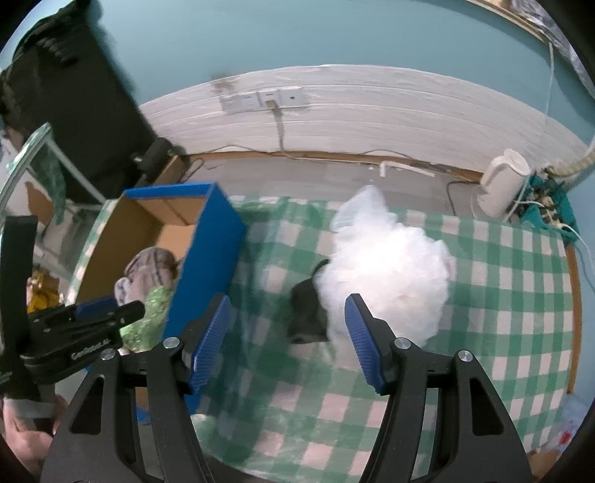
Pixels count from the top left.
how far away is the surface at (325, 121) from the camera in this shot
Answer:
75.3 centimeters.
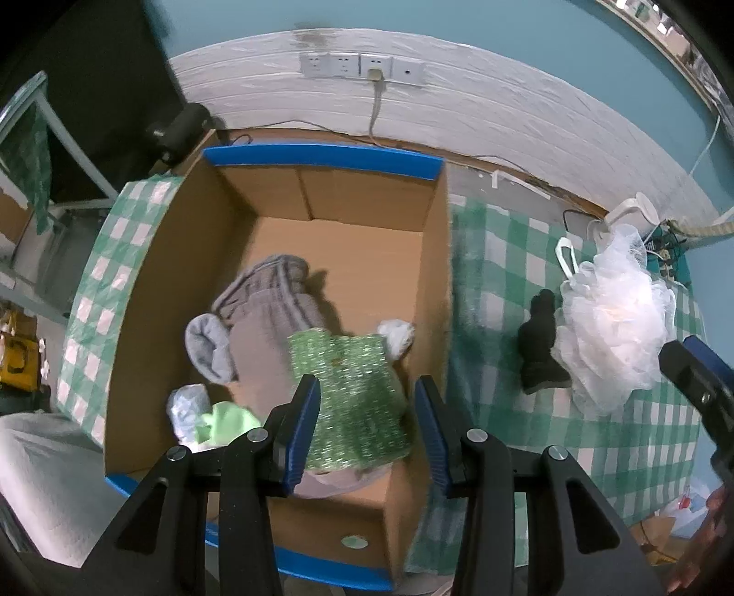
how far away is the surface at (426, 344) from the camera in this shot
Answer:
19.0 centimeters.
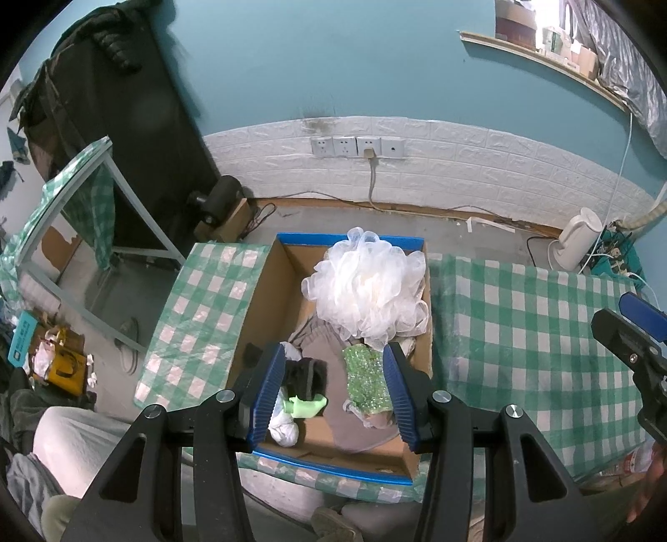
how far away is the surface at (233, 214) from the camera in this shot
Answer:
101.5 centimeters.
